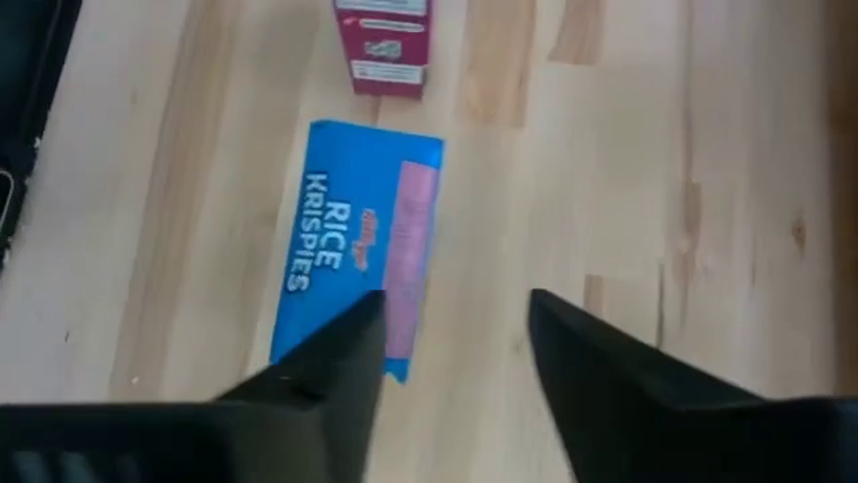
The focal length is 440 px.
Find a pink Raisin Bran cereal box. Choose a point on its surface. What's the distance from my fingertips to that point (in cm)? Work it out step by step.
Where the fingertips would meet: at (468, 312), depth ≈ 10.9 cm
Pink Raisin Bran cereal box: at (382, 24), depth ≈ 19.1 cm
Ahead = object depth - fingertip depth = 19.1 - 10.9 = 8.2 cm
Right of the fingertips ≈ -2.9 cm
Down from the fingertips ≈ -11.2 cm
Total distance = √(ahead² + right² + down²) = √(8.2² + (-2.9)² + (-11.2)²) = 14.2 cm
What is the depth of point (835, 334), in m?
0.249
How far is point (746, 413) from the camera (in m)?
0.044
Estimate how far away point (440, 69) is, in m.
0.264
